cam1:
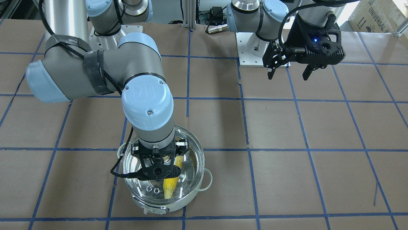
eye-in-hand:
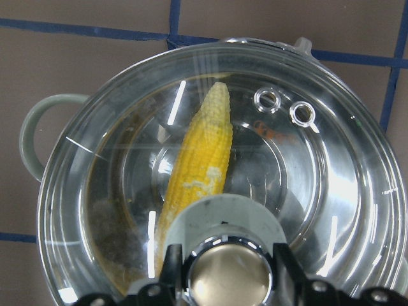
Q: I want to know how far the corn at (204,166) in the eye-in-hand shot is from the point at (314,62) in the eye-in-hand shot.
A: About 109 millimetres
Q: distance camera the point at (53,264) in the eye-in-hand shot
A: About 195 millimetres
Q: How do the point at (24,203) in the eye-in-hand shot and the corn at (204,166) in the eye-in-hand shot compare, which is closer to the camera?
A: The corn at (204,166) in the eye-in-hand shot
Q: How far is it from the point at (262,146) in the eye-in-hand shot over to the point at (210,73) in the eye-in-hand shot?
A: About 106 millimetres
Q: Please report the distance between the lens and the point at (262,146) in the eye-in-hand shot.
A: About 280 millimetres
